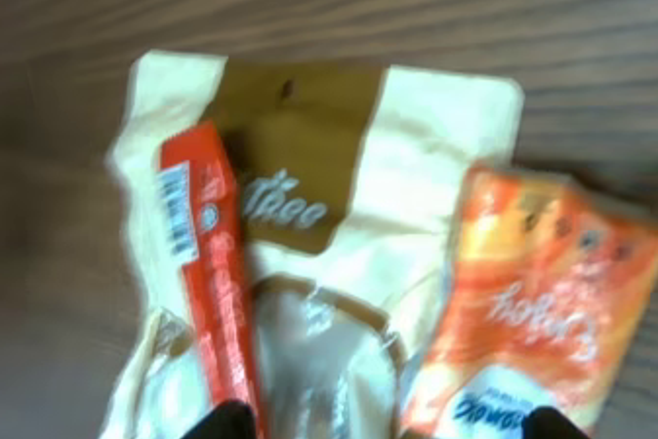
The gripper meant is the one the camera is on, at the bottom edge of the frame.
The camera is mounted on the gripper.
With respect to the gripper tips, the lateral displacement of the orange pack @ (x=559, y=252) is 1.6in to the right.
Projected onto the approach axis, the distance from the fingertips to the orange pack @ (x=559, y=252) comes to 2.5in.
